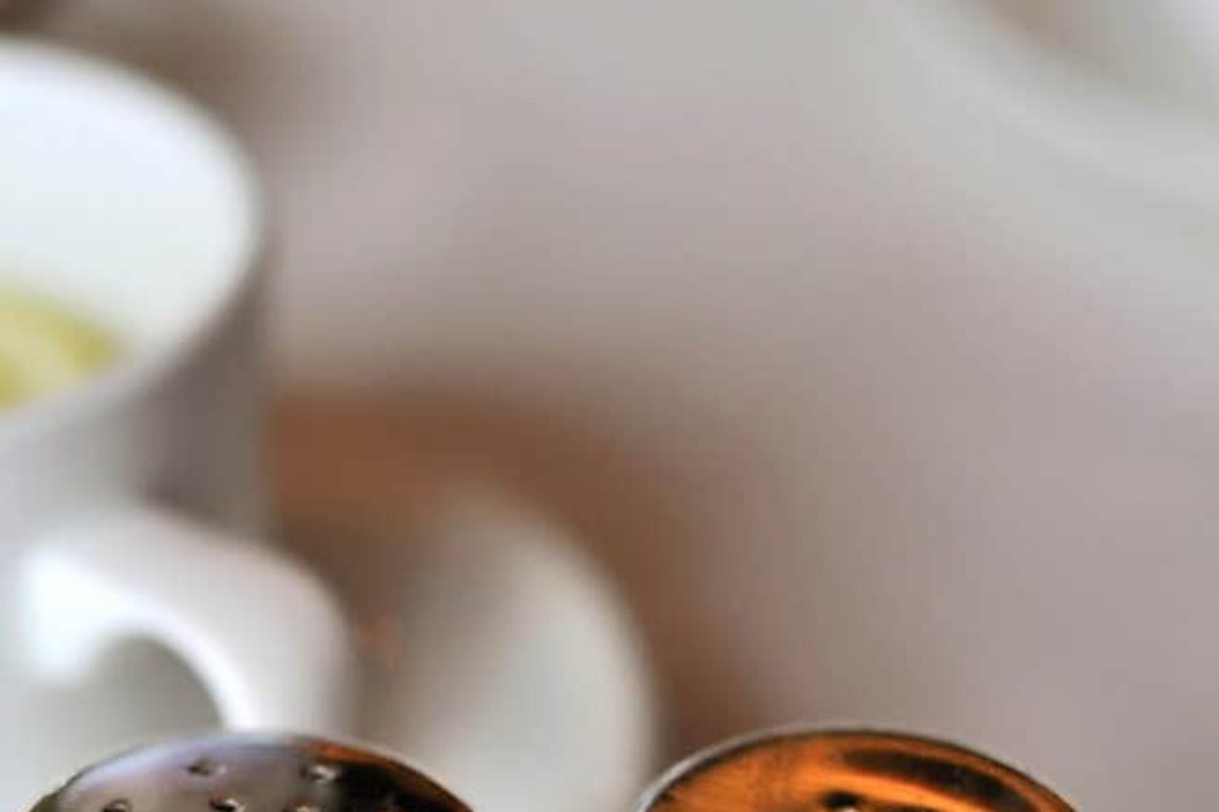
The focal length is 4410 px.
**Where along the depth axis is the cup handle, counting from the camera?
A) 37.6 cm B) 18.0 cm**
A) 37.6 cm

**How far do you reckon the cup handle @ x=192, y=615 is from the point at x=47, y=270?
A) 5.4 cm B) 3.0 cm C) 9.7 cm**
C) 9.7 cm

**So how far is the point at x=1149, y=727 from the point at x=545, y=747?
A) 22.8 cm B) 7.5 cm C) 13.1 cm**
B) 7.5 cm

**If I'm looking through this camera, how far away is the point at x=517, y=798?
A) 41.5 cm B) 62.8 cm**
A) 41.5 cm

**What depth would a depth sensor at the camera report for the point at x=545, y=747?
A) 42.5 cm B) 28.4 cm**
A) 42.5 cm

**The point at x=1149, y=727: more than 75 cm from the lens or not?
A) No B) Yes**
A) No

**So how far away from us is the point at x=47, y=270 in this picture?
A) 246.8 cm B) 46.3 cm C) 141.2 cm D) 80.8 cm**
B) 46.3 cm

